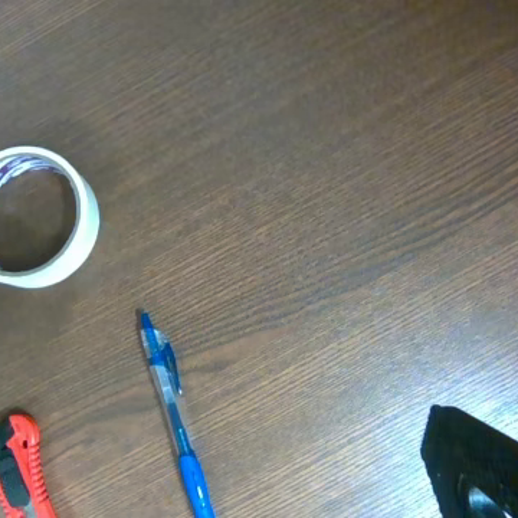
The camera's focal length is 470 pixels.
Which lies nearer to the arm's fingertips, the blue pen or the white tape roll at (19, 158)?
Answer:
The blue pen.
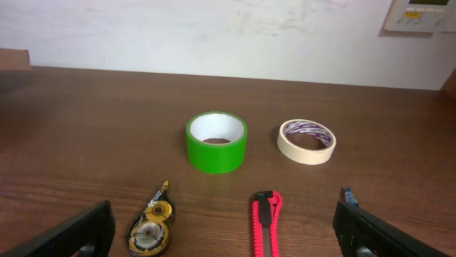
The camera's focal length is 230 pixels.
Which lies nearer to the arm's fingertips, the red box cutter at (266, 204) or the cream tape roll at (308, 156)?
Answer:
The red box cutter.
